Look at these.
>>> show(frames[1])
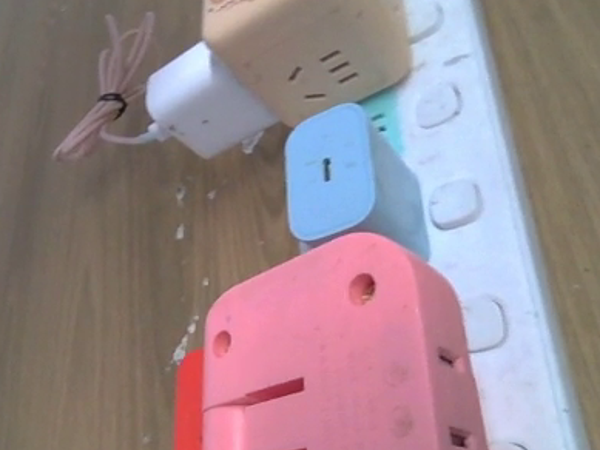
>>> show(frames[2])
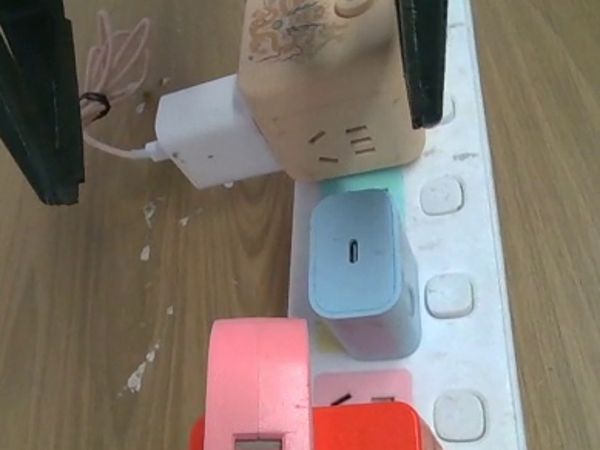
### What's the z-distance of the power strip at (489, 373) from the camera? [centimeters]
19.4

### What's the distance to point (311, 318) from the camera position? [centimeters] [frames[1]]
11.1

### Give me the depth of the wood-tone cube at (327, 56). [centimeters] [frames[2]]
20.6

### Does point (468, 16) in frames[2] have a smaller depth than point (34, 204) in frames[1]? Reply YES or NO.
YES

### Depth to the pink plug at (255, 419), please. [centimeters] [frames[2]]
8.7

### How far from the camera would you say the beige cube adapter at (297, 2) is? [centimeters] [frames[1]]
20.2

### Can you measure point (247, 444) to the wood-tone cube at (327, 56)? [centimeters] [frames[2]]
15.0

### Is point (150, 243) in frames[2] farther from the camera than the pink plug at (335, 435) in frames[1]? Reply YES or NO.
YES

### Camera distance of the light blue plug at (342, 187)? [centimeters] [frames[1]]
17.3

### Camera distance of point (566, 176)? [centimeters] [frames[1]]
21.7

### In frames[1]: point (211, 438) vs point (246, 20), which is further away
point (246, 20)

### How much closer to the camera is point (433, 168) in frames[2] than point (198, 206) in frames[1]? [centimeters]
7.3

